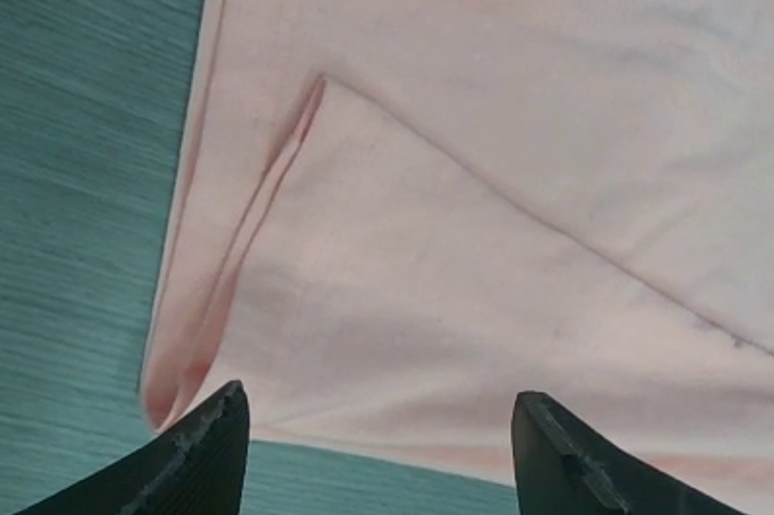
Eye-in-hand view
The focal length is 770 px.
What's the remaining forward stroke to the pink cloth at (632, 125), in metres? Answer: About 0.175 m.
